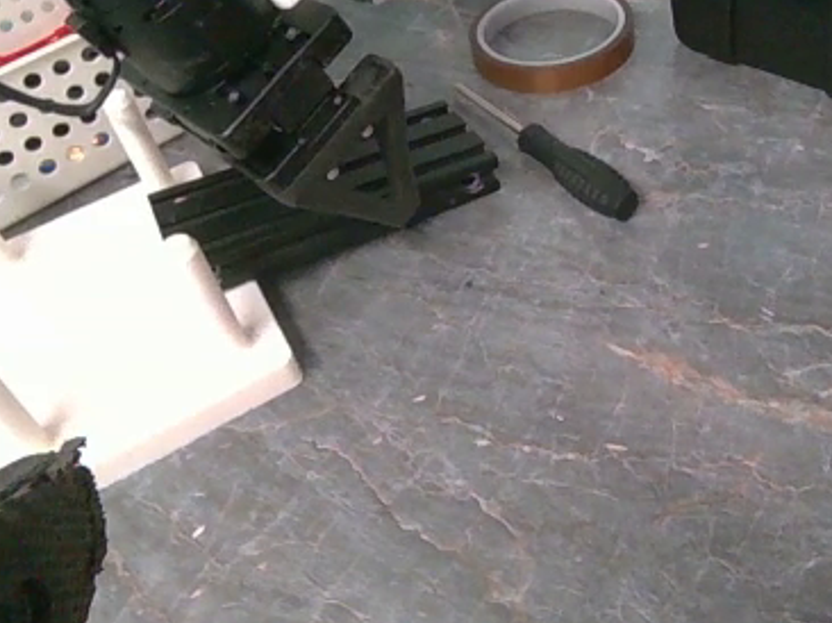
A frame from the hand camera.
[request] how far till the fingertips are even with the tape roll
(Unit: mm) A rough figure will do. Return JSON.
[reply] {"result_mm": 376}
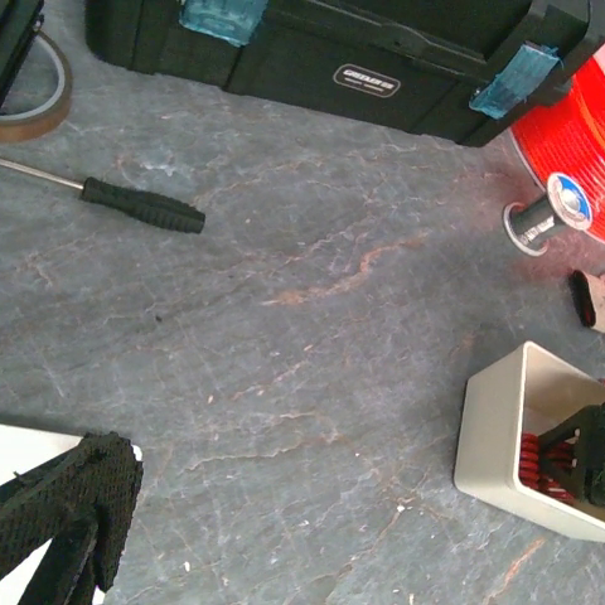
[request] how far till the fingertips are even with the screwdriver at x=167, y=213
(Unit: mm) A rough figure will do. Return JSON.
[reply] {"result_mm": 247}
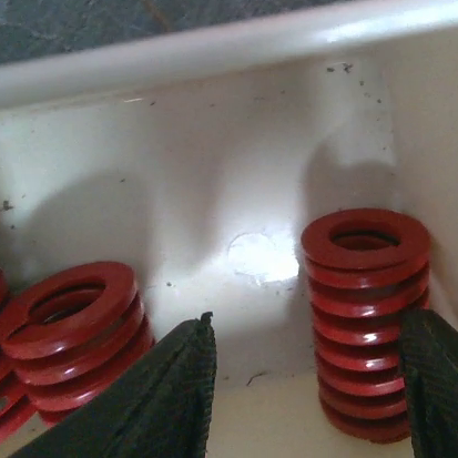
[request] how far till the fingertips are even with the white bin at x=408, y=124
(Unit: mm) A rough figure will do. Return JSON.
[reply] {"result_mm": 26}
